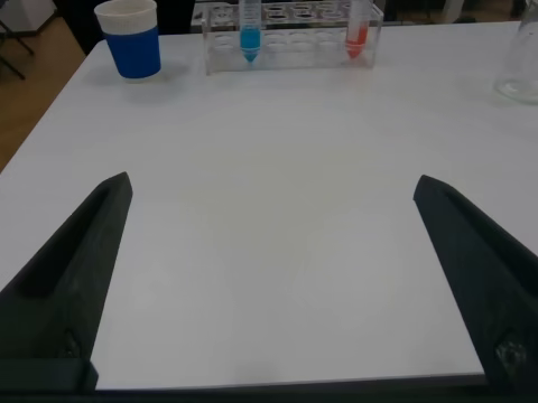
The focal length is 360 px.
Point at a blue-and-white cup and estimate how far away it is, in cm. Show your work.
Position in the image: (140, 50)
Opposite edges: (106, 41), (157, 37)
Apparent size = √((157 - 106)² + (41 - 37)²) = 51 px
Actual size ≈ 6.3 cm
Distance = focal length × actual size / apparent size = 360 × 6.3 / 51 = 44.5 cm
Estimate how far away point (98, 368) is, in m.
0.213
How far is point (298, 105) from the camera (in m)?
0.437
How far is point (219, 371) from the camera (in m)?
0.212
